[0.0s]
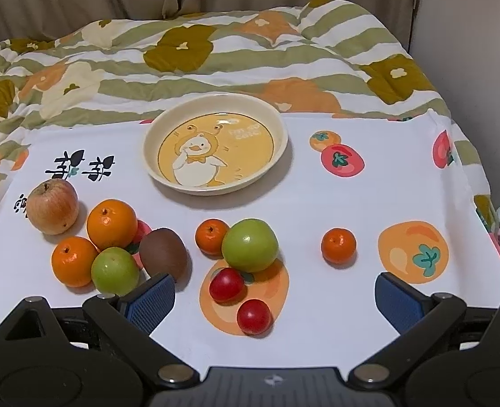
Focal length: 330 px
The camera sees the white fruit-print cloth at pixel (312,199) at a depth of 16 inches.
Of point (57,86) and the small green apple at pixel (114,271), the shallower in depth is the small green apple at pixel (114,271).
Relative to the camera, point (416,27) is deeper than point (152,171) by 32 inches.
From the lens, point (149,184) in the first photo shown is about 17 inches away.
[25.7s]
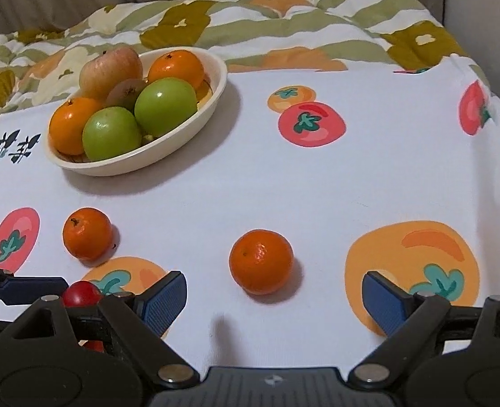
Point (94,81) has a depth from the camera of 12 inches.
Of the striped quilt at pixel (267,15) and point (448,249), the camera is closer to point (448,249).
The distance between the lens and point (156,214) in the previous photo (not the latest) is 16 inches.
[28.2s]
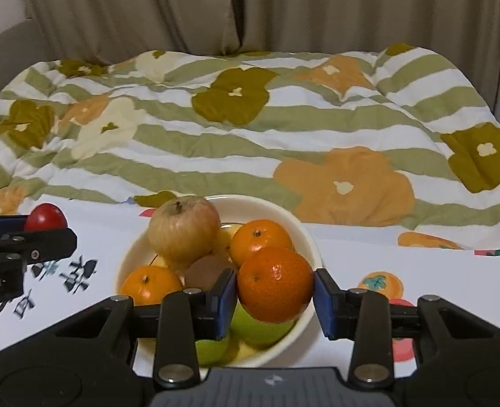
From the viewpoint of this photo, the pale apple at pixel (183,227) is 12 inches away.
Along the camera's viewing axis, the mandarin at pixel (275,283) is 5 inches out.
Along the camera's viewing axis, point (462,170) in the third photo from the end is 14 inches out.
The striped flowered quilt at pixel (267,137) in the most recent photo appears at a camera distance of 32 inches.
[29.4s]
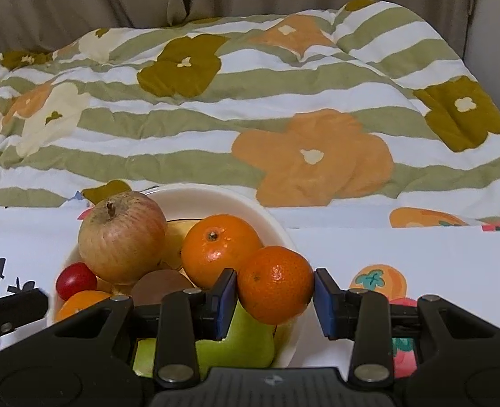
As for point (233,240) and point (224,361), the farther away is point (233,240).
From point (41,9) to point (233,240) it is 60 inches.
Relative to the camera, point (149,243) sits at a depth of 9 inches.
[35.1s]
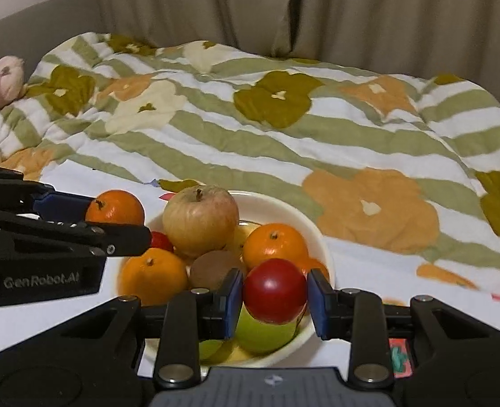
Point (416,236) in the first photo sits 14 inches from the camera.
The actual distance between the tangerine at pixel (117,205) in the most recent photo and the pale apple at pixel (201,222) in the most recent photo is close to 4 inches.
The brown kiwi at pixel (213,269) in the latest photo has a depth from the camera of 10 inches.
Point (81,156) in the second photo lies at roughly 12 inches from the camera.
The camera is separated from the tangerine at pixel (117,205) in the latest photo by 7 inches.
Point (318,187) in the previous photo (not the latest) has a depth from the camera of 21 inches.
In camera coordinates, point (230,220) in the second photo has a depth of 9 inches.
